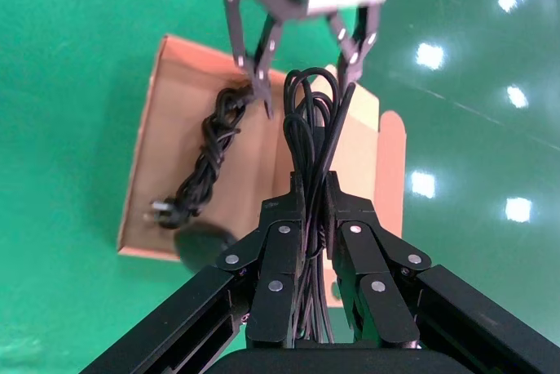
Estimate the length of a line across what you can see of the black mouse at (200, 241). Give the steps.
Real size ≈ 5.7 cm
Edge pixels: (181, 261), (217, 225)
Apparent size = sqrt((217 - 181)^2 + (261 - 225)^2) = 51 px
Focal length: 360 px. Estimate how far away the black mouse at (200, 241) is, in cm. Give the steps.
Distance = focal length * real size / apparent size = 360 * 5.7 / 51 = 40.2 cm
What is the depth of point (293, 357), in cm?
6.5
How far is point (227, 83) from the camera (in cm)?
45.3
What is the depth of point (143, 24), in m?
0.416
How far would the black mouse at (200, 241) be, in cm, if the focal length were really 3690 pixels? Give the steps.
Distance = focal length * real size / apparent size = 3690 * 5.7 / 51 = 412.4 cm
